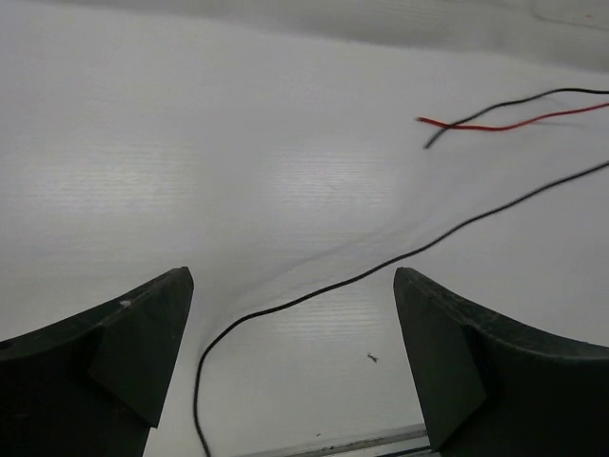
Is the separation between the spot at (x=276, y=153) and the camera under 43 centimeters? yes
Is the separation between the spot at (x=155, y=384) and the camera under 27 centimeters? yes
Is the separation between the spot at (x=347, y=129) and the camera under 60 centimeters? yes
